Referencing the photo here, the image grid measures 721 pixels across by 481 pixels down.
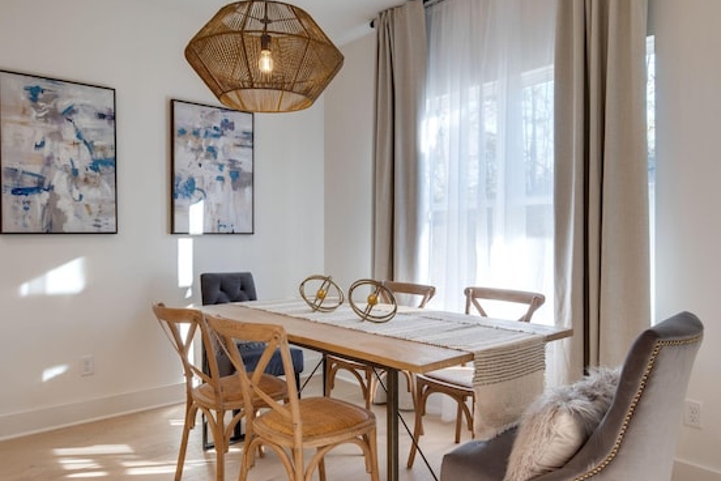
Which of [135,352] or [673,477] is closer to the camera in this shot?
[673,477]

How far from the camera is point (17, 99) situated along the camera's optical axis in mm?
3015

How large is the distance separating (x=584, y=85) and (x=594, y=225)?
2.27 ft

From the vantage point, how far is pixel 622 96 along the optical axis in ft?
8.12

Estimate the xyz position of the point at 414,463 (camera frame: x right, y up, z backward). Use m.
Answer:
(0.27, -1.12, -2.69)

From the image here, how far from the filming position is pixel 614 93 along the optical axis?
2492 mm

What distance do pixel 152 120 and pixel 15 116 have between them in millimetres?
815

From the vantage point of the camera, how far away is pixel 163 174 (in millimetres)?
3627

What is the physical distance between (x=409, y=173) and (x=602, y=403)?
2368mm

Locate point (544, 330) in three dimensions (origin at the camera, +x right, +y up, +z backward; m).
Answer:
(0.72, -0.35, -2.11)

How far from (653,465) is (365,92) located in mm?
3349

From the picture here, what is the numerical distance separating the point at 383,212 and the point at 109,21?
2.19m

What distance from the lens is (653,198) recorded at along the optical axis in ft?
8.27

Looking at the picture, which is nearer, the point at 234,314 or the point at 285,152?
the point at 234,314

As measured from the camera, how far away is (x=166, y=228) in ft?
12.0

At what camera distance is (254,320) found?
240cm

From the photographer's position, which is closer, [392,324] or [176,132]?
[392,324]

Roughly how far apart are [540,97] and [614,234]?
2.97 feet

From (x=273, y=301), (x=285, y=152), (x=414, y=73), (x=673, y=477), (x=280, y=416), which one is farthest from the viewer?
(x=285, y=152)

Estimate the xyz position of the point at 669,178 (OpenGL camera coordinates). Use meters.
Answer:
(1.40, 0.28, -2.46)

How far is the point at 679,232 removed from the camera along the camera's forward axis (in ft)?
7.96

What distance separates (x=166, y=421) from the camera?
10.7 feet

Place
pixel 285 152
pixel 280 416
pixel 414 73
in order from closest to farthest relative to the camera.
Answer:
pixel 280 416 → pixel 414 73 → pixel 285 152
